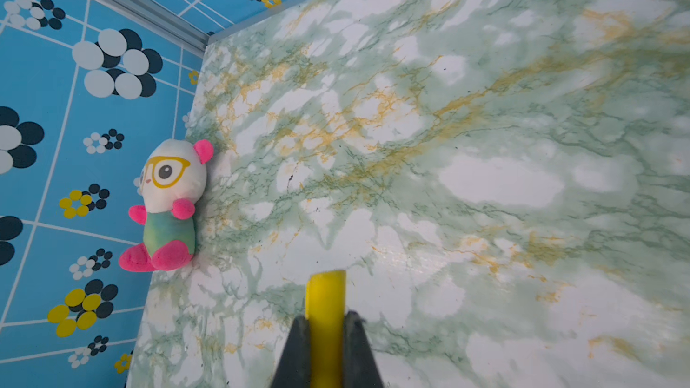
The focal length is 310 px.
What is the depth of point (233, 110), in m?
0.515
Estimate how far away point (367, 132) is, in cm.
33.2
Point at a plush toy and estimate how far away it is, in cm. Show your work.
Pixel: (175, 176)
Endpoints: (154, 270), (178, 140)
Size in the image = sqrt((178 - 154)^2 + (270 - 140)^2) = 132 px
True size: about 18.3 cm
Distance from the camera = focal length * true size / size in the image = 310 * 18.3 / 132 = 43.0 cm
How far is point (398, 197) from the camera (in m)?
0.292
